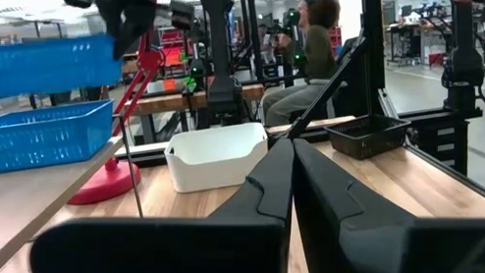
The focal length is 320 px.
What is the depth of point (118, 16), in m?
0.45
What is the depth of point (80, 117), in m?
0.38
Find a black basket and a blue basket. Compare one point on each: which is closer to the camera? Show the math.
Black basket: pixel (368, 136), depth ~ 64.3 cm
Blue basket: pixel (43, 136), depth ~ 38.1 cm
Depths: 38.1 < 64.3
Closer: blue basket
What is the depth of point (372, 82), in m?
0.77
